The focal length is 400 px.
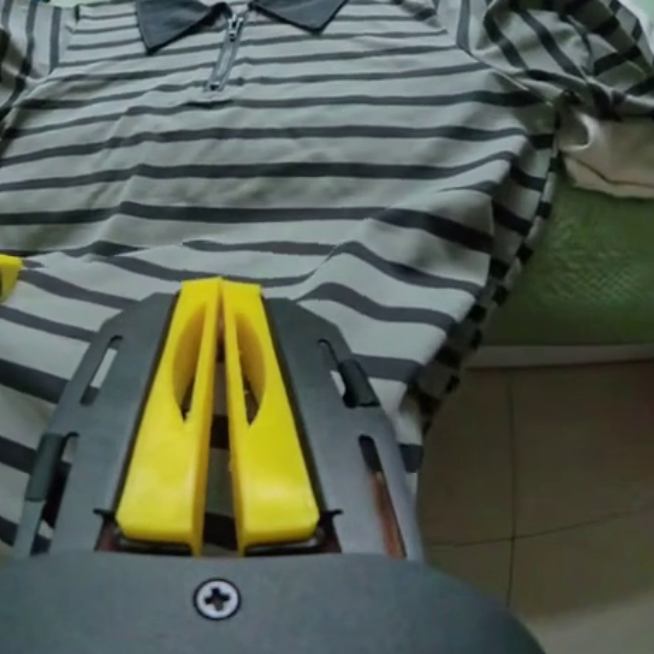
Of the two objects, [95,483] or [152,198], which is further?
[152,198]

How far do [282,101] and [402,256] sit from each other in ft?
0.559

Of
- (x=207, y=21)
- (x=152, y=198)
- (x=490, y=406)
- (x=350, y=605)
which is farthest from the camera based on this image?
(x=490, y=406)

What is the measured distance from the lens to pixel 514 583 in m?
0.594

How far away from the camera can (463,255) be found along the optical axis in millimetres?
223

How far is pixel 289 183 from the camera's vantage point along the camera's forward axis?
0.260 meters

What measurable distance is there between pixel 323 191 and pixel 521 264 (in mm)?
146

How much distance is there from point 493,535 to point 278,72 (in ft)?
2.398

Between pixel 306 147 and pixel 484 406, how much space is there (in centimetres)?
58.3

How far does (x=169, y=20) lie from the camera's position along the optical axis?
0.332 metres

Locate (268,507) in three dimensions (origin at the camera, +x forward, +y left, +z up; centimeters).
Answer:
(6.5, 0.9, -3.1)

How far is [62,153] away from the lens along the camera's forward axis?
10.79 inches

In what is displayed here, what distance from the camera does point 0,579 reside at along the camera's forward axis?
3.7cm

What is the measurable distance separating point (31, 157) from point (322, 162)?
0.872 feet

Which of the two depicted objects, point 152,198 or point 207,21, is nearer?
point 152,198

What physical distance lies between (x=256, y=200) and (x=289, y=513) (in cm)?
23.0

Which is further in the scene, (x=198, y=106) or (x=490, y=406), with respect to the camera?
(x=490, y=406)

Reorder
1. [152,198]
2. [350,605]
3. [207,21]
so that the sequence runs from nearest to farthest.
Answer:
[350,605] < [152,198] < [207,21]

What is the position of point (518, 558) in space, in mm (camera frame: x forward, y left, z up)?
(609, -353, -393)

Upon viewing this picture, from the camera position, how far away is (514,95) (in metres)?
0.261

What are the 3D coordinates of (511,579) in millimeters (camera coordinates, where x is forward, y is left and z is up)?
(596, -343, -428)

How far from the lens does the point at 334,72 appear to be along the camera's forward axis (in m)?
0.296

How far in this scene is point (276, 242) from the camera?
242 mm
